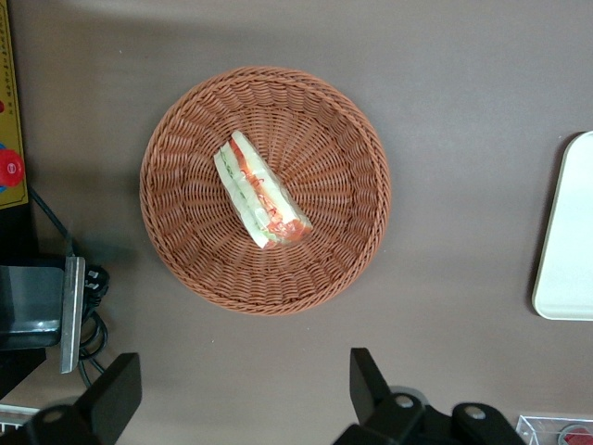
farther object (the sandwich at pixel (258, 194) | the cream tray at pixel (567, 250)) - the cream tray
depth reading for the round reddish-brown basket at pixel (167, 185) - 44 cm
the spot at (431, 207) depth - 48 cm
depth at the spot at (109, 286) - 50 cm
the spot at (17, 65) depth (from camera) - 43 cm
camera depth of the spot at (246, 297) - 47 cm
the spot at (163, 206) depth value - 44 cm
